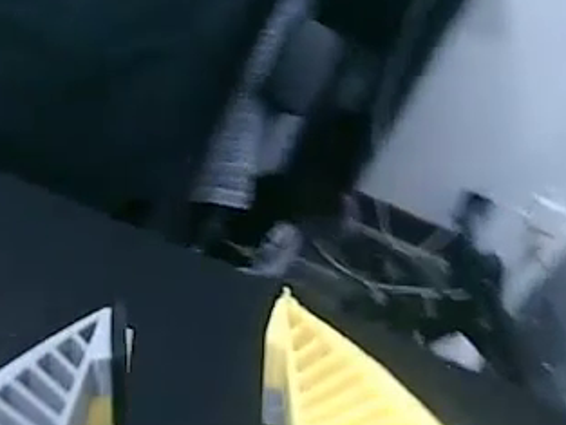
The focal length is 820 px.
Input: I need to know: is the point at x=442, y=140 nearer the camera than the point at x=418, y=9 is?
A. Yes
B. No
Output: B
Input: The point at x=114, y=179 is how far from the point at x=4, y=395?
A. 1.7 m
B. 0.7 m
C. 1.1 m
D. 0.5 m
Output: B
